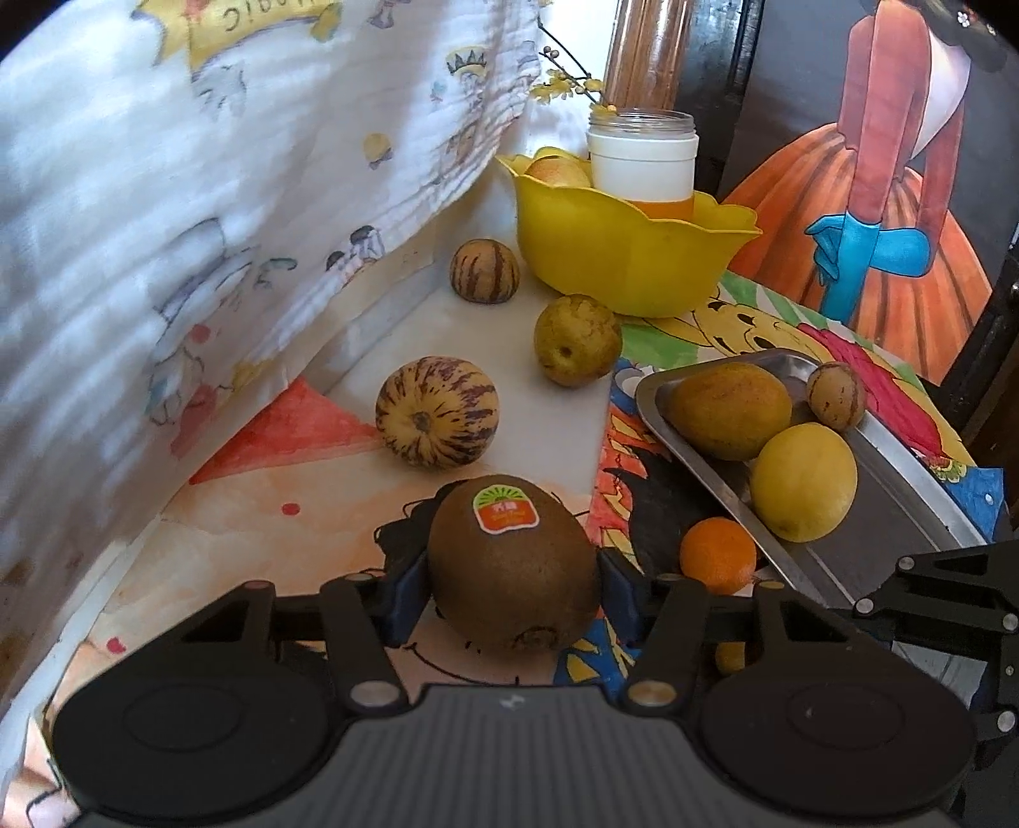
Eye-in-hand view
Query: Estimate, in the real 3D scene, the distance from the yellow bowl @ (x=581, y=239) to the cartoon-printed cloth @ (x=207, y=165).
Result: They're about 263 millimeters apart.
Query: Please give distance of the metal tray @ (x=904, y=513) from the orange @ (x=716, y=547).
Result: Straight line: 190 millimeters.
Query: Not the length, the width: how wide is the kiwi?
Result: Best guess: 48 millimeters.
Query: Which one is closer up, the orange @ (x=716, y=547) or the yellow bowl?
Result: Should be the orange.
